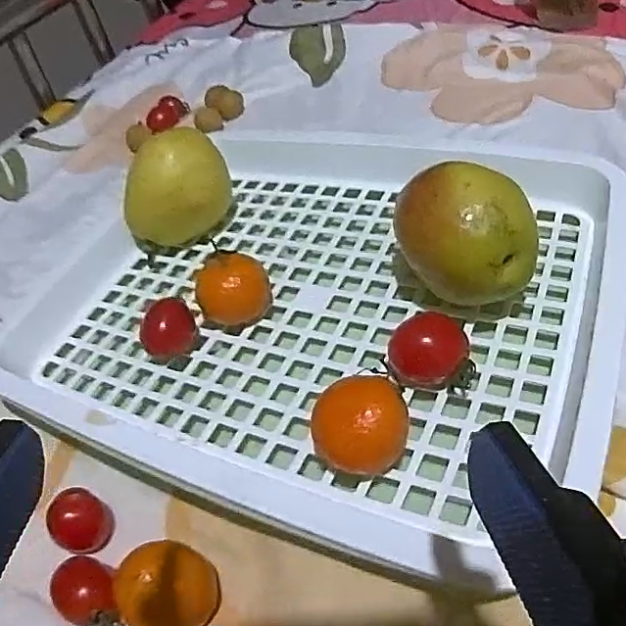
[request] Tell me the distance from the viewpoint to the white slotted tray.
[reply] 10.6 in
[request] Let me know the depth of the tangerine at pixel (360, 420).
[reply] 8.4 in
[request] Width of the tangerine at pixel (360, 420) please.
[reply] 1.5 in
